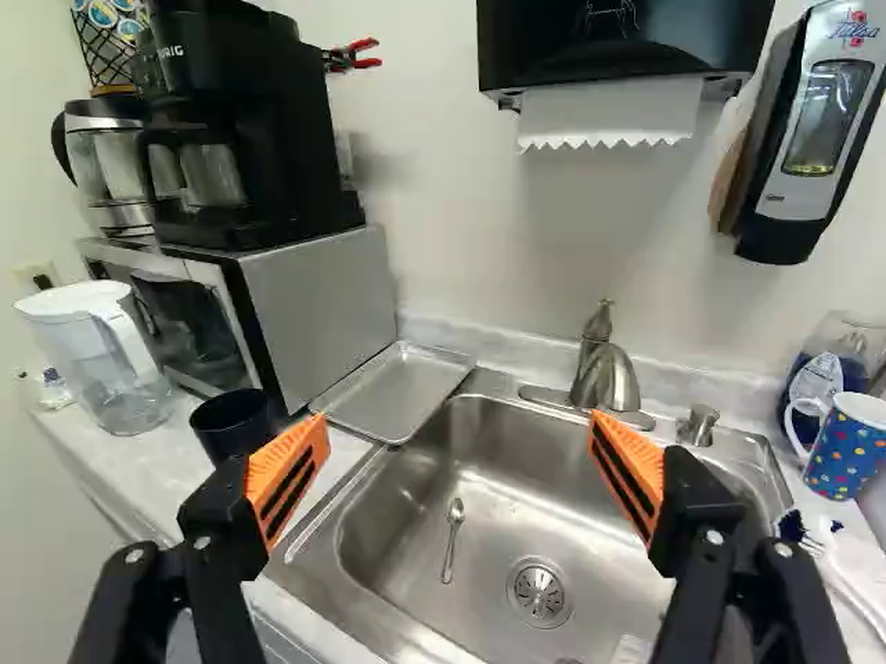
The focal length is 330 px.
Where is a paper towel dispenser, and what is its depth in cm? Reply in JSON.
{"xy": [623, 42], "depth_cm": 32.1}
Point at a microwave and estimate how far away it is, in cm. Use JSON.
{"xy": [277, 318], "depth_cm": 52.7}
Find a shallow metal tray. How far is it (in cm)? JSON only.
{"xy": [399, 392], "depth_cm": 70.0}
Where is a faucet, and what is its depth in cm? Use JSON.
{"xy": [605, 371], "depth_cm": 43.5}
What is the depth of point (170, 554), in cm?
10.3
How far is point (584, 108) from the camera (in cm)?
37.9
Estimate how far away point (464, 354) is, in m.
0.794
